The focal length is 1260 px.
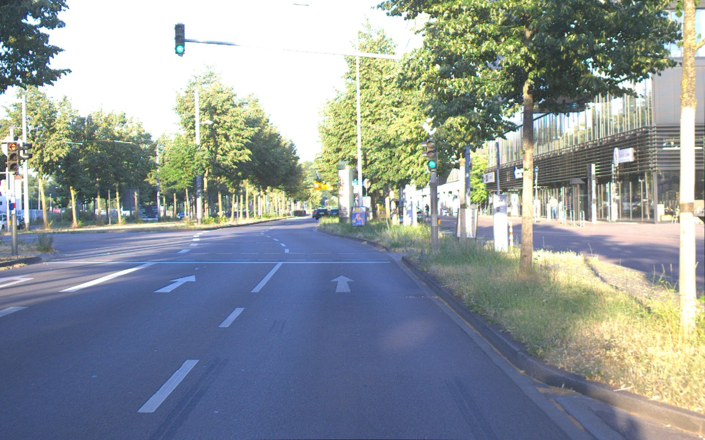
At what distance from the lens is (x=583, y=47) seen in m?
18.8

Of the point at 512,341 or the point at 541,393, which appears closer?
the point at 541,393

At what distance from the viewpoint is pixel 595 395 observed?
371 inches

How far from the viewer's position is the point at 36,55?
32.0m

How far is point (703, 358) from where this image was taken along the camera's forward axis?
34.6 ft

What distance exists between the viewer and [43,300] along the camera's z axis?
18.8 meters

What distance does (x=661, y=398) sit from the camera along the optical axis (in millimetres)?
8818

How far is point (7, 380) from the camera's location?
417 inches

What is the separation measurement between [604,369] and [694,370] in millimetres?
727

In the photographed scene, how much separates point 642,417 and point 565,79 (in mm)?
11491

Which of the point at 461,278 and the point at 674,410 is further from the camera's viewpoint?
the point at 461,278

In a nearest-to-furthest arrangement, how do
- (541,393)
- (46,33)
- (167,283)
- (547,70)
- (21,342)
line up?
(541,393), (21,342), (547,70), (167,283), (46,33)

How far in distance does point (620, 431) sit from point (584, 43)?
11.4 m

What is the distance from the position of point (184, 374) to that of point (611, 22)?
1091 centimetres

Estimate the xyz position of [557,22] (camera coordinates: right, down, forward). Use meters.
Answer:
(3.14, -2.91, 19.08)

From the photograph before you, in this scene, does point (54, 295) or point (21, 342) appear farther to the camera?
point (54, 295)

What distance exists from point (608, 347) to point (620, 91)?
9.75 m

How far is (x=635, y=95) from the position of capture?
65.8 ft

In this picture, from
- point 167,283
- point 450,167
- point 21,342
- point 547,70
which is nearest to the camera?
point 21,342

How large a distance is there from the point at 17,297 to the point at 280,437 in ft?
39.1

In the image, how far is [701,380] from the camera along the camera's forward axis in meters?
9.34

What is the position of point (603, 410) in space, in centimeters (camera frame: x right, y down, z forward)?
(183, 139, 906)

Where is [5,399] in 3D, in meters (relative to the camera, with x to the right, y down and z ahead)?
(-2.62, 1.39, 9.56)
